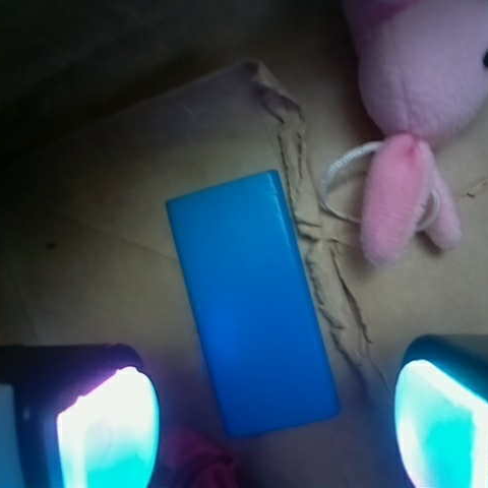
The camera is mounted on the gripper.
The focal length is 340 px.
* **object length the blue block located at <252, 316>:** 3.1 in
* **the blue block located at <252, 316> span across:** 1.5 in
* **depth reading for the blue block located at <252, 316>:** 4.1 in
